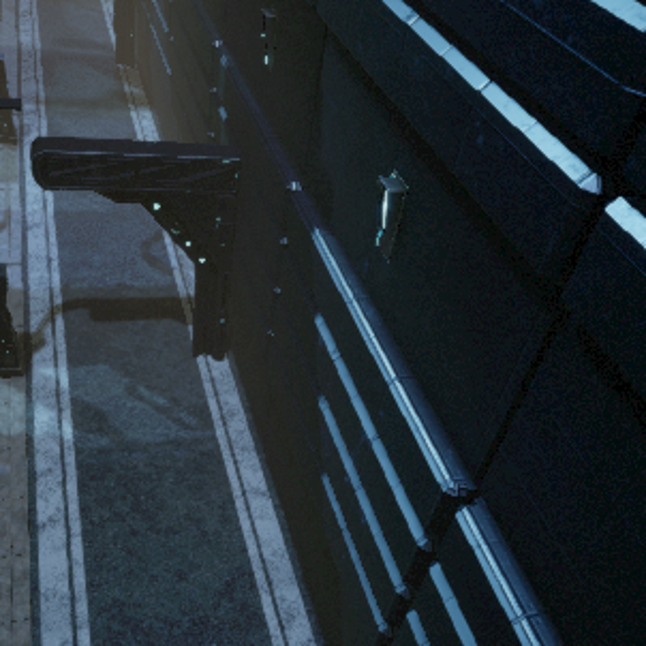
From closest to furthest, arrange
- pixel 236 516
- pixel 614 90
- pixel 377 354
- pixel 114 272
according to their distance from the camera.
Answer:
pixel 614 90 → pixel 377 354 → pixel 236 516 → pixel 114 272

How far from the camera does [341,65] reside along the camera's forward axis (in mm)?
9109

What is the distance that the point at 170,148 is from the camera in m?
13.3

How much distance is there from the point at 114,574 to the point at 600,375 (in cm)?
959

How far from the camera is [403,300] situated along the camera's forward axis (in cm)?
766

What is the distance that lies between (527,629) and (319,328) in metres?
5.38

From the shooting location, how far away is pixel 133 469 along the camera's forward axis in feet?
43.8

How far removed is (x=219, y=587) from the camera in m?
11.5

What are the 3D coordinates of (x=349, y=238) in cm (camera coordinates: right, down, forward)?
(36, -103, 909)

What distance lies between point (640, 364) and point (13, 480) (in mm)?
11836

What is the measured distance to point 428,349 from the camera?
7121 mm

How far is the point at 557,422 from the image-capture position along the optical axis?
16.9 ft

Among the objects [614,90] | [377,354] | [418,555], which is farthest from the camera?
[377,354]

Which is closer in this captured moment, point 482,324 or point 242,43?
point 482,324

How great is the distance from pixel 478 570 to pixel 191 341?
38.9 ft

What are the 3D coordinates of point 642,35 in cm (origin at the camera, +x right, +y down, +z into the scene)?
(184, -161, 410)

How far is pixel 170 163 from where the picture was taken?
13158 mm

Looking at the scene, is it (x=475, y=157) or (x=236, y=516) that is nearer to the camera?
(x=475, y=157)

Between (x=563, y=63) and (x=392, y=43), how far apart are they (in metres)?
2.80

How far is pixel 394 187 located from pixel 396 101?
2.73ft

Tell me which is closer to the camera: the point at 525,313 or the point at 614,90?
the point at 614,90

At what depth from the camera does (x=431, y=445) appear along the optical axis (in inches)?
269

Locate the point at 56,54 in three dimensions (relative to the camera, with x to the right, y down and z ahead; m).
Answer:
(-10.35, -10.21, 29.22)
